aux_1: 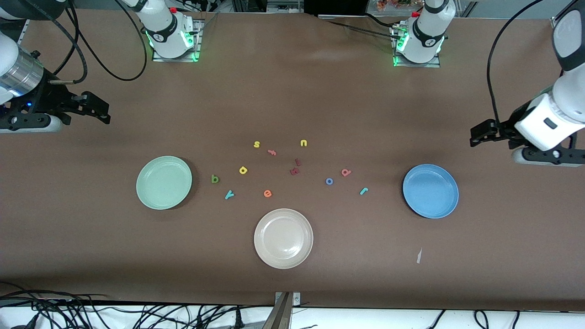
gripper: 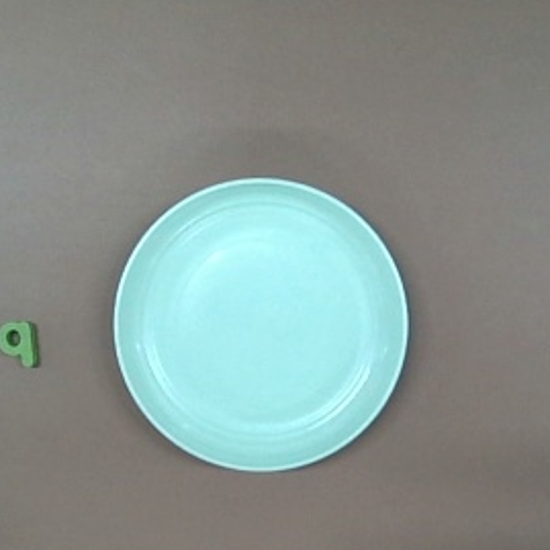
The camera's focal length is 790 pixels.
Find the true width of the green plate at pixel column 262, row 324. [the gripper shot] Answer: I'd estimate 20.2 cm.
